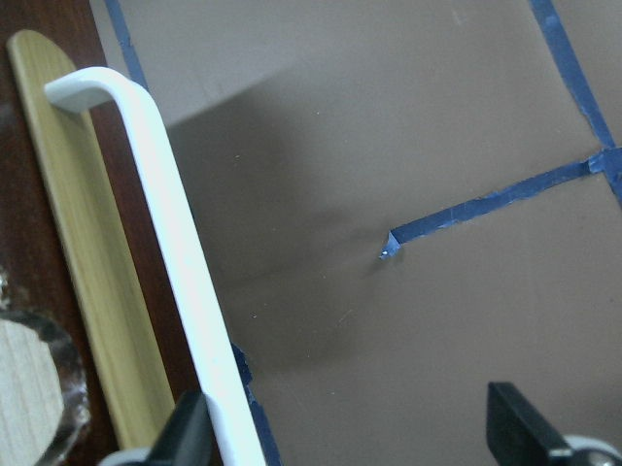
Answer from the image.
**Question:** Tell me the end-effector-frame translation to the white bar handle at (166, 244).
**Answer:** 58 mm left, 57 mm up and 14 mm back

